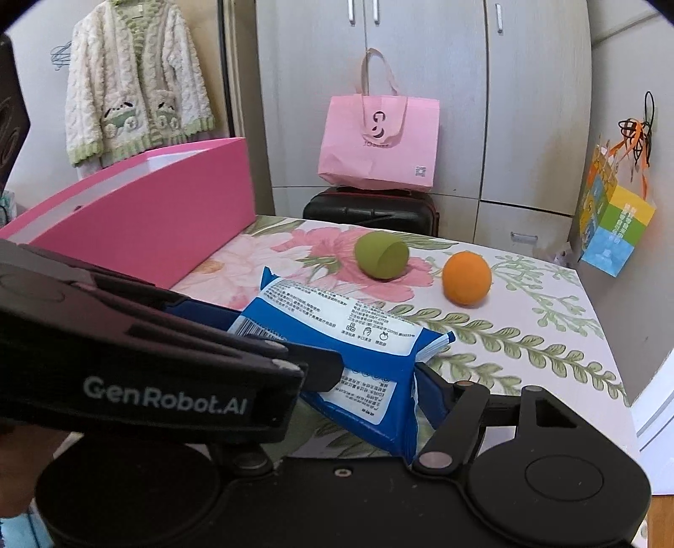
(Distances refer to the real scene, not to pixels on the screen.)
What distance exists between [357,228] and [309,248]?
67mm

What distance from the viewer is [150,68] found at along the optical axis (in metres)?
0.69

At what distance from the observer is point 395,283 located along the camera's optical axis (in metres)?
0.26

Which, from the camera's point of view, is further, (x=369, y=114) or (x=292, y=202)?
(x=292, y=202)

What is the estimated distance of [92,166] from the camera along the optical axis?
2.267ft

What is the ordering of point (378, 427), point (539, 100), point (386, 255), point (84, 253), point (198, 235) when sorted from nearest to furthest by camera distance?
point (378, 427), point (84, 253), point (386, 255), point (198, 235), point (539, 100)

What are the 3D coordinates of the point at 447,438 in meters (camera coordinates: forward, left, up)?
(0.065, -0.025, -0.032)

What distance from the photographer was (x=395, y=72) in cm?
71.1

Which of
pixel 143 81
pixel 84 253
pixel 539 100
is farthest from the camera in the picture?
pixel 143 81

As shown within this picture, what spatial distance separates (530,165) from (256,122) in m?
1.01

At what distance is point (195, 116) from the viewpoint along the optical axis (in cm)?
88.1

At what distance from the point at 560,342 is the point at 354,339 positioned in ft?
0.55

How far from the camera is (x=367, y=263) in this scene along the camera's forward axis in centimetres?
25.8

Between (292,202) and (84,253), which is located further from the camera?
(292,202)

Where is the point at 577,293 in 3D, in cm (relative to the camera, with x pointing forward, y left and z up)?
(24.6, -23.3, 0.6)

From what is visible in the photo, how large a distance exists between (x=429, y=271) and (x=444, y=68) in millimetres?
761

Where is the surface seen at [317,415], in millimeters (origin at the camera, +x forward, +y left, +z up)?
(162, 13, -63)

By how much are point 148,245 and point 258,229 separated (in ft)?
0.49

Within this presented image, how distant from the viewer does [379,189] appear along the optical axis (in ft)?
2.66

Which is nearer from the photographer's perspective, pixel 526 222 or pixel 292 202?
pixel 526 222

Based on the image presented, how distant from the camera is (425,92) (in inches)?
28.54

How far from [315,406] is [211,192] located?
256mm

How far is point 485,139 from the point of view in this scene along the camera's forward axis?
2.484 ft
